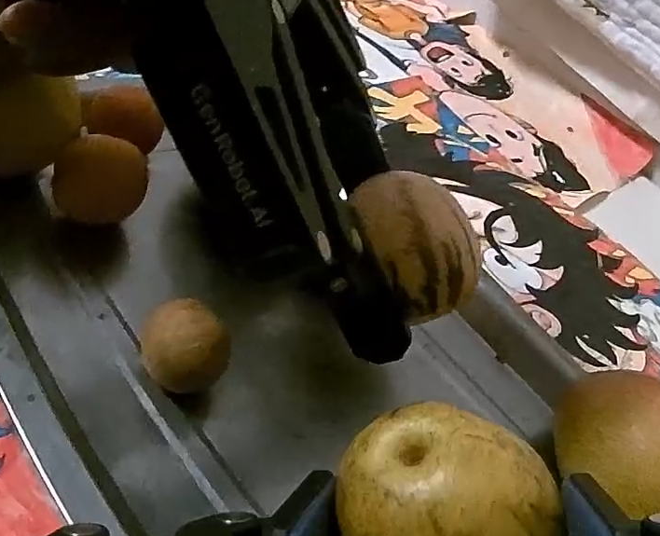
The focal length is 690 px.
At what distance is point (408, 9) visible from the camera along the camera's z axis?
570 millimetres

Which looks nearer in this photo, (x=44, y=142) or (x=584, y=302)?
(x=44, y=142)

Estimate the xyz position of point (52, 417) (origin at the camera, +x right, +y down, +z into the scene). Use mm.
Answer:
(-70, 35, 161)

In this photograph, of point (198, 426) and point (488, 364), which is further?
point (488, 364)

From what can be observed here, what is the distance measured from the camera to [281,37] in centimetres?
16.6

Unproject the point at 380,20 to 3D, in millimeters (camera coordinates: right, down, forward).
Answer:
(35, -198, 533)

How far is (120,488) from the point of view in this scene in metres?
0.17

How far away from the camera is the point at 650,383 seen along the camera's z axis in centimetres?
21.7

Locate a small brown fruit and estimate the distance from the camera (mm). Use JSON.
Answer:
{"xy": [184, 344], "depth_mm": 193}

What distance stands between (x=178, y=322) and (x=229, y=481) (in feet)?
0.15

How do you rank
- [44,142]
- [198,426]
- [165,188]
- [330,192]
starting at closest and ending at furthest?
[330,192]
[198,426]
[44,142]
[165,188]

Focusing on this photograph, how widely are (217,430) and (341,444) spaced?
4.0cm

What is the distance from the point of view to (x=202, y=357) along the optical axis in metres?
0.19

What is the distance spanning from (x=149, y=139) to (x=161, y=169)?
1.6cm

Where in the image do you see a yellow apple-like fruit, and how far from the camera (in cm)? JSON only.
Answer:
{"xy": [449, 516], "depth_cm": 11.4}

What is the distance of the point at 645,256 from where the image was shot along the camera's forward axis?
405 mm

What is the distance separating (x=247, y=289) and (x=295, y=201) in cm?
11.1

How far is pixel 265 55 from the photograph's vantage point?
0.494 feet

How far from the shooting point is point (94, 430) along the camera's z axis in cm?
18.2
